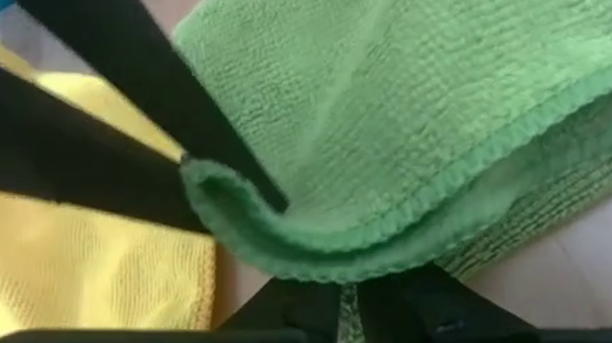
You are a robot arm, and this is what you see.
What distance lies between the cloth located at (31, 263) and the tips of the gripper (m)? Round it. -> 0.14
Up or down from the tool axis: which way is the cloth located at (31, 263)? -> down
